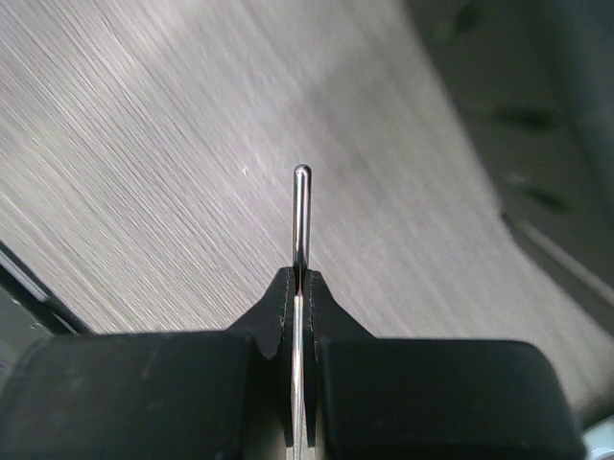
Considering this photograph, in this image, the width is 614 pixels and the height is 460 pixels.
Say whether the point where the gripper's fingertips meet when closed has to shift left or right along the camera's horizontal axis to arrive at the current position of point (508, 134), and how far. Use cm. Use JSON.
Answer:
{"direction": "right", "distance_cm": 7.2}

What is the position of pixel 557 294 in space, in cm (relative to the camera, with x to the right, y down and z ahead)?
(15.4, 4.0, 22.9)

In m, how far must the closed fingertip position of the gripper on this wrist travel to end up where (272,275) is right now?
0.10

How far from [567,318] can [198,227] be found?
24.0 centimetres

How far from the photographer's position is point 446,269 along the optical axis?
0.755 feet

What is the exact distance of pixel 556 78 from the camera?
80 mm

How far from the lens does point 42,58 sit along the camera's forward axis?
0.21 meters

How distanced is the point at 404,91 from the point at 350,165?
0.05 meters

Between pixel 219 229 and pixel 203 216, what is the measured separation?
1.2 cm

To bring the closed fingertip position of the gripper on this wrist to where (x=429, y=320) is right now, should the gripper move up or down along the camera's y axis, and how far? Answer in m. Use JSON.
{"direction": "down", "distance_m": 0.042}

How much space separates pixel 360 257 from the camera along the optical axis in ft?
0.76

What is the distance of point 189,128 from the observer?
0.21m

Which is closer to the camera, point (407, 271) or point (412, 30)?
point (412, 30)

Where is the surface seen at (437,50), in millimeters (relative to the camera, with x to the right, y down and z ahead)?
(55, -77, 159)

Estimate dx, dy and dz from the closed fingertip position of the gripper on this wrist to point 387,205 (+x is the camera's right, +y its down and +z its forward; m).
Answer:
(0.048, -0.032, 0.069)

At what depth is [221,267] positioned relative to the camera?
0.805 ft

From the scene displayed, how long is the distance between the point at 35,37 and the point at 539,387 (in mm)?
267

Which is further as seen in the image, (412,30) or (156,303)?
(156,303)

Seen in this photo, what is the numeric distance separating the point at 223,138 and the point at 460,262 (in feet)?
0.52

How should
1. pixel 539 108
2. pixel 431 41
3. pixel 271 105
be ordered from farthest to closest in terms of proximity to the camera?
pixel 271 105 > pixel 431 41 > pixel 539 108

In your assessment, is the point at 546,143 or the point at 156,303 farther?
the point at 156,303

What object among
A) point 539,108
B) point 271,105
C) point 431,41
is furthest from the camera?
point 271,105

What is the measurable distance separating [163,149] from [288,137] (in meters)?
0.07

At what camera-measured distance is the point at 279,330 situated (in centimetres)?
8.3

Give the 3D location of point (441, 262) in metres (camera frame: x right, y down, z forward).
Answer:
(0.081, 0.020, 0.229)

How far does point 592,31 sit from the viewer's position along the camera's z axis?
69 mm

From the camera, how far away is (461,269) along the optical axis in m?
0.23
